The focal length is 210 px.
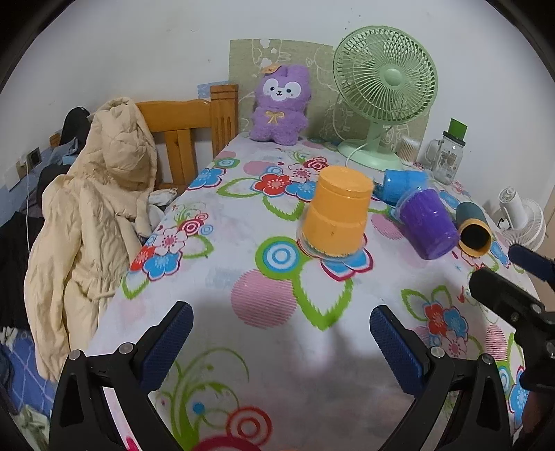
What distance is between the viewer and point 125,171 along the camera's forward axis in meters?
0.425

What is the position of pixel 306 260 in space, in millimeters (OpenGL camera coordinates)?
(28, -18, -217)

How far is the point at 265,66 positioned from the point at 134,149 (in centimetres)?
41.1

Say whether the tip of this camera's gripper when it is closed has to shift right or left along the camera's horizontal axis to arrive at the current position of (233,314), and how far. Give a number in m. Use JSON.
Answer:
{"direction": "left", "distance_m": 0.038}

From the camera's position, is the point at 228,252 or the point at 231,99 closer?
the point at 228,252

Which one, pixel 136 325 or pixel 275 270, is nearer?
pixel 136 325

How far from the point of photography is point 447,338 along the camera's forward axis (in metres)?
0.149

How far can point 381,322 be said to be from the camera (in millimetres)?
94

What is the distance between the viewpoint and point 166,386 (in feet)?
0.372

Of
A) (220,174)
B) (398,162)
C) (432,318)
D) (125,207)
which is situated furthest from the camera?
(398,162)

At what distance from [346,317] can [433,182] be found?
487mm

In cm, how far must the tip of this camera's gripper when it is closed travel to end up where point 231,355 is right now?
6.2

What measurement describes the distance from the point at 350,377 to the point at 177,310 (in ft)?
0.429

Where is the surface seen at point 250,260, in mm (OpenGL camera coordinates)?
(-30, -18, -212)

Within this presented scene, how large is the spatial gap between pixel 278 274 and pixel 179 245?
0.372 feet

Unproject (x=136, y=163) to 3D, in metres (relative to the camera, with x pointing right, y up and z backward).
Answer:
(-0.384, 0.210, -0.449)

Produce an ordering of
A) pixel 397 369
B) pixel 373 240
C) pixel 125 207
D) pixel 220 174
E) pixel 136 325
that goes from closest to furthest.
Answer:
pixel 397 369 < pixel 136 325 < pixel 373 240 < pixel 220 174 < pixel 125 207

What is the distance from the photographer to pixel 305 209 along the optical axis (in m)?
0.285

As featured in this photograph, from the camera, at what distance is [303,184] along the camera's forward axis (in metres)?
0.337

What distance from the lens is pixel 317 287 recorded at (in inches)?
7.62

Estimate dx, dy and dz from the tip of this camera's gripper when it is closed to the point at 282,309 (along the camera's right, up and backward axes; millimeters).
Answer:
(3, -22, -44)

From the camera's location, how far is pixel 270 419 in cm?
10.7

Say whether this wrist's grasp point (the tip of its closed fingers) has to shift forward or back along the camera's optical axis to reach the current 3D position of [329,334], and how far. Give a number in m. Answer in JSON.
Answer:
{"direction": "forward", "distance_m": 0.029}

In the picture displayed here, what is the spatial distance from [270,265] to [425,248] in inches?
7.53

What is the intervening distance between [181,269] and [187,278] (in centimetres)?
1.4

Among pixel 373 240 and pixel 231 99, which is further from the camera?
pixel 231 99

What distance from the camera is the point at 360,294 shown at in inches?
7.46
